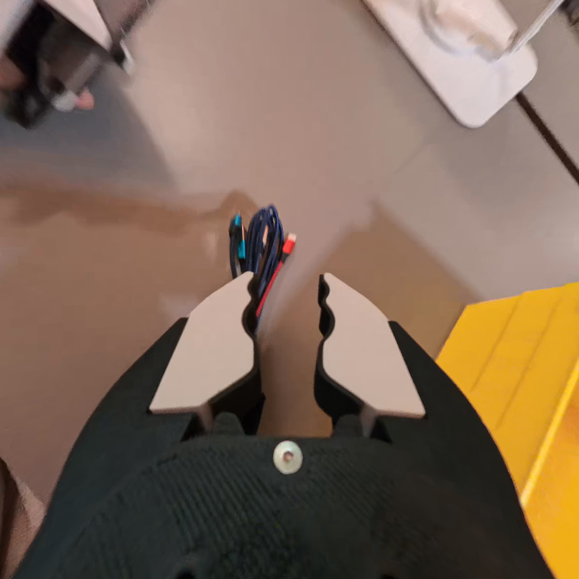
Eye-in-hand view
(1) depth of the spot at pixel column 529, row 258
Measure in cm. Round it.
Solution: 27
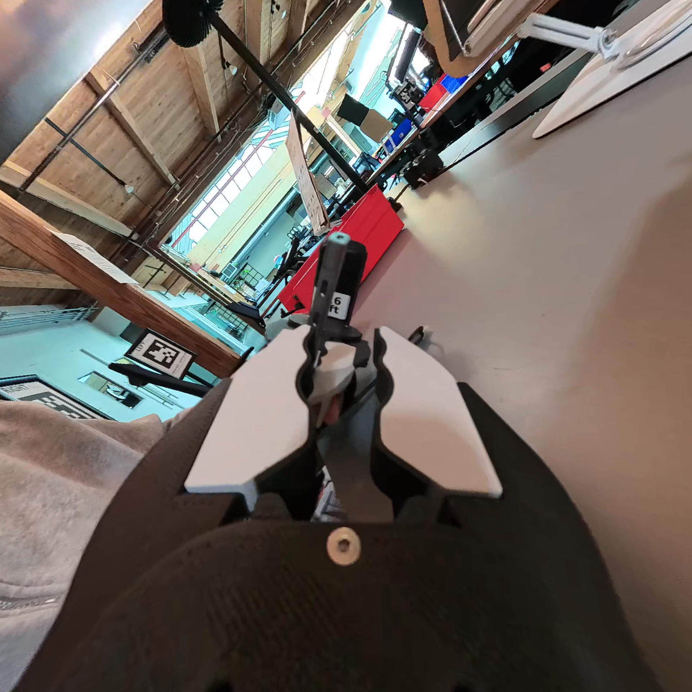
(2) depth of the spot at pixel column 357, row 363
Measure in cm. Round it.
Solution: 22
